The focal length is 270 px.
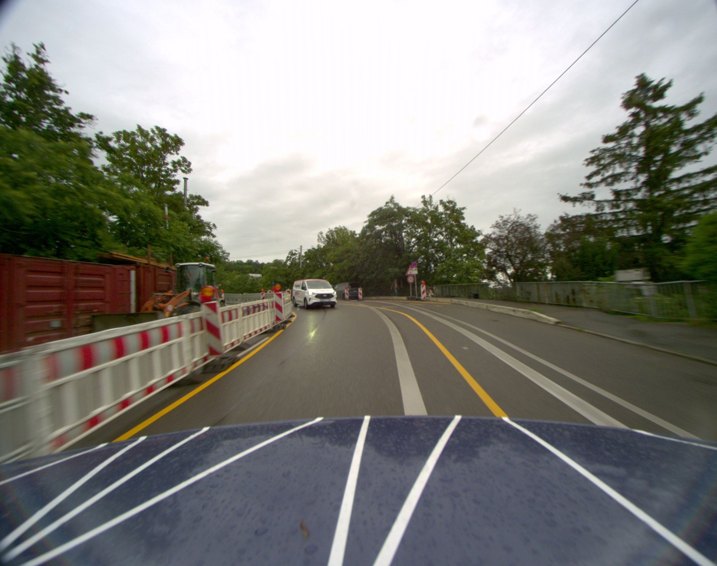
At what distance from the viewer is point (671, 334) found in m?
5.99

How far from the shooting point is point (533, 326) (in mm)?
8099

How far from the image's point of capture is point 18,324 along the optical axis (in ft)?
21.7

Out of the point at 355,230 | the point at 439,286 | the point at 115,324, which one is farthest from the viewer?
the point at 355,230

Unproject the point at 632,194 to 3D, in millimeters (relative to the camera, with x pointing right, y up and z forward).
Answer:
(16219, 5229, 15246)

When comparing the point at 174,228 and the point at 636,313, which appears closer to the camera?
the point at 636,313

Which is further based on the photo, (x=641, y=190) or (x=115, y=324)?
(x=641, y=190)

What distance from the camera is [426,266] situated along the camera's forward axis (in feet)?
87.4

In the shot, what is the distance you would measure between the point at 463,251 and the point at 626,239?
10526mm

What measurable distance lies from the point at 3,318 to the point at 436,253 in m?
26.8

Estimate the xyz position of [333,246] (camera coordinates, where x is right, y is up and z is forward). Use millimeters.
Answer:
(-4430, 6596, 48872)

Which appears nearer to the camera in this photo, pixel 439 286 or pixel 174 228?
pixel 174 228

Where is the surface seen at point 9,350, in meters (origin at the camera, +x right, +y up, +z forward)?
(-7.93, -1.53, 6.44)

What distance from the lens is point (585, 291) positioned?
10.5m

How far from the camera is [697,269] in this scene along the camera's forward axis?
5.79 metres

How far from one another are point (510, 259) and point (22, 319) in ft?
60.5

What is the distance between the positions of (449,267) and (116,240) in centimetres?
2164

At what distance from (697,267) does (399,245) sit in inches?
924

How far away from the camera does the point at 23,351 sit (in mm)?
6685

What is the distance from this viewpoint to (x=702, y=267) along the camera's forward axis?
572 cm

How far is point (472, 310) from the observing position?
12384 millimetres

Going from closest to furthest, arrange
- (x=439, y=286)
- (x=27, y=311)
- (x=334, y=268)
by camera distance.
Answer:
(x=27, y=311), (x=439, y=286), (x=334, y=268)

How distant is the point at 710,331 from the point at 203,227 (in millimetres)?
23697
